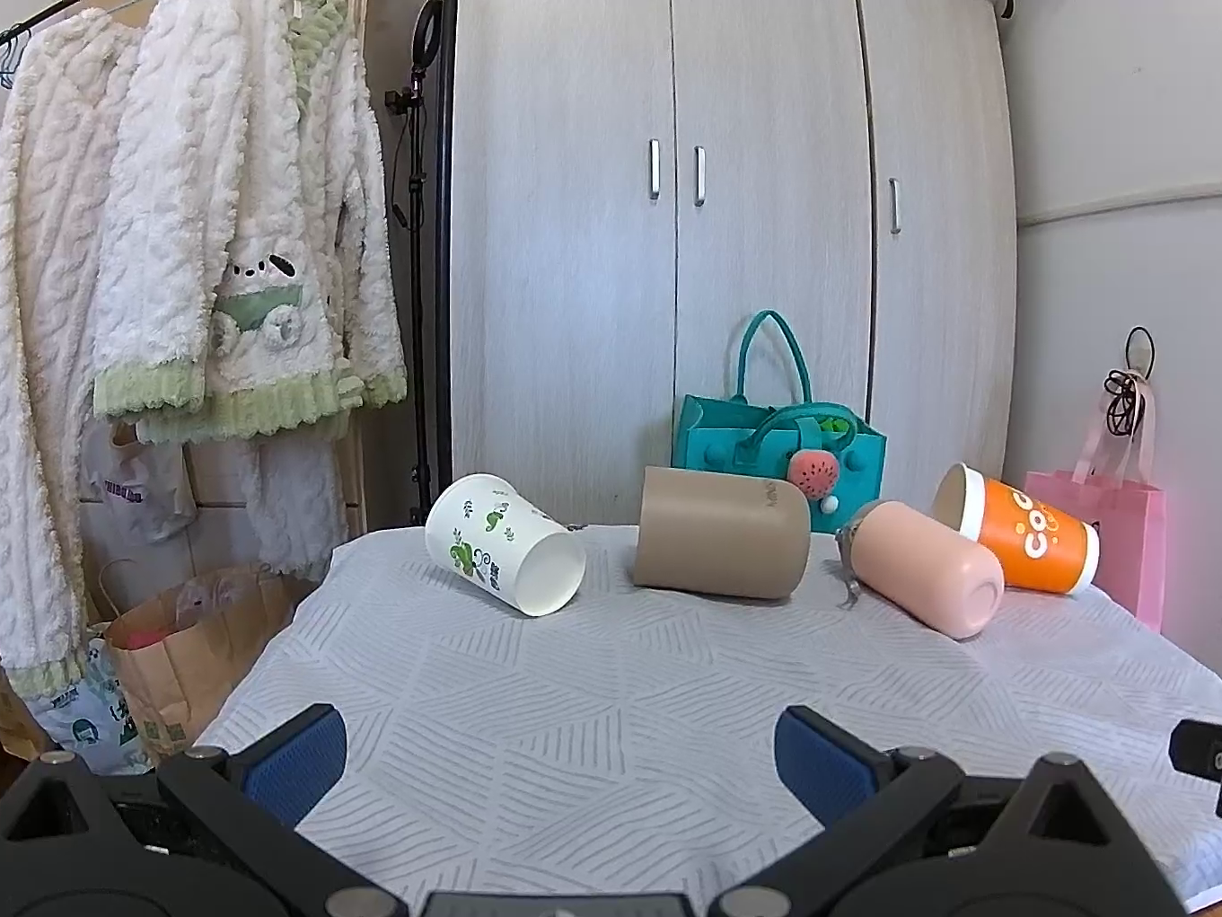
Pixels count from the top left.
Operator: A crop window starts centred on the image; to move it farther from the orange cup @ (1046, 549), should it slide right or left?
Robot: left
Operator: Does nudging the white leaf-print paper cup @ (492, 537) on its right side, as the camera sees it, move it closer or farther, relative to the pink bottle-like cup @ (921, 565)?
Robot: farther
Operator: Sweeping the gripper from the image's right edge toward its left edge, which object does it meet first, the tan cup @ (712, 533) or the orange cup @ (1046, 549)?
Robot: the orange cup
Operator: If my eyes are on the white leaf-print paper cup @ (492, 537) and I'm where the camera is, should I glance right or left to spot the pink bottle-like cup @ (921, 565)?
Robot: right
